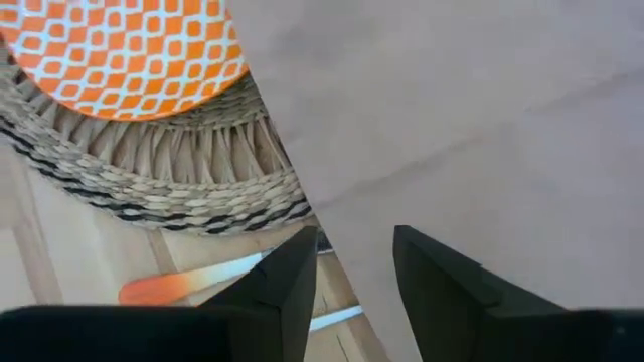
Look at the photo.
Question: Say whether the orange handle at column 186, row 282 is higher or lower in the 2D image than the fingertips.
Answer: lower

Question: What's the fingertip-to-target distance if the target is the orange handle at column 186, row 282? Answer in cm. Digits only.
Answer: 14

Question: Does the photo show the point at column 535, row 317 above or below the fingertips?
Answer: below

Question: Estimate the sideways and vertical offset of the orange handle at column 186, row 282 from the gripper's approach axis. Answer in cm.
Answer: left 10; down 8

